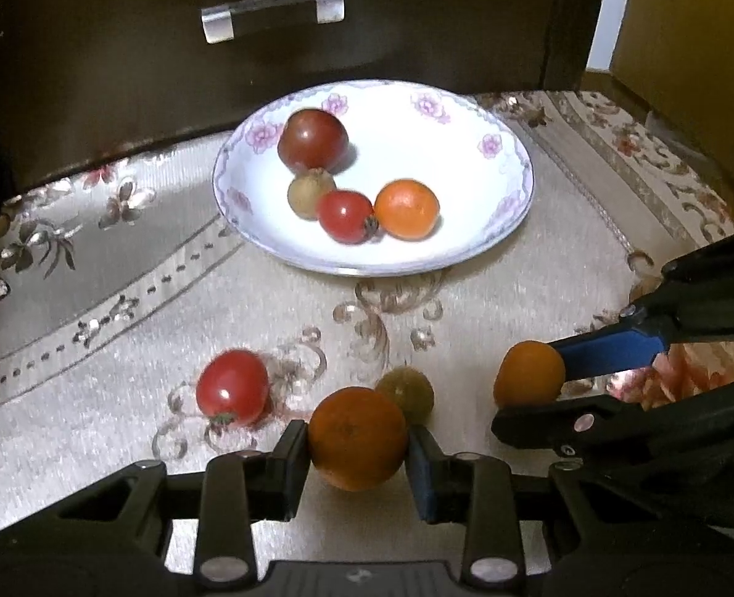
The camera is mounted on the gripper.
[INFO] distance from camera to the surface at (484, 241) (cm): 21
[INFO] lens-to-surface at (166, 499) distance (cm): 8
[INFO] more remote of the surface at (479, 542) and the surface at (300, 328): surface at (300, 328)
